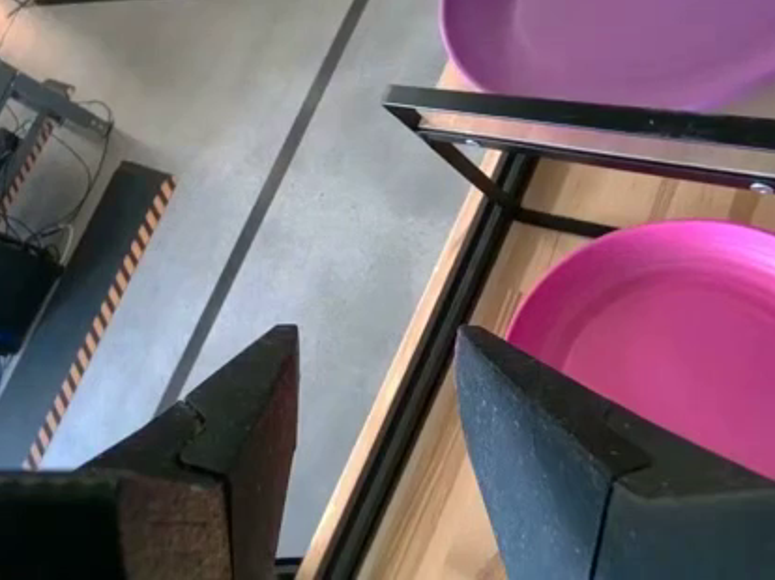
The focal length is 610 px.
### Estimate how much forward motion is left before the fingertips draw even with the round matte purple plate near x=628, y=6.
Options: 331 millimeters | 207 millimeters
207 millimeters

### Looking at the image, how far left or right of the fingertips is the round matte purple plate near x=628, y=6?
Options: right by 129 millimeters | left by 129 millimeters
right by 129 millimeters

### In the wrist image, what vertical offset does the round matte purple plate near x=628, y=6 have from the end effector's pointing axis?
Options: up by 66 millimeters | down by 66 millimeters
up by 66 millimeters

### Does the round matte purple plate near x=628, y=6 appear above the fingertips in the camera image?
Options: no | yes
yes

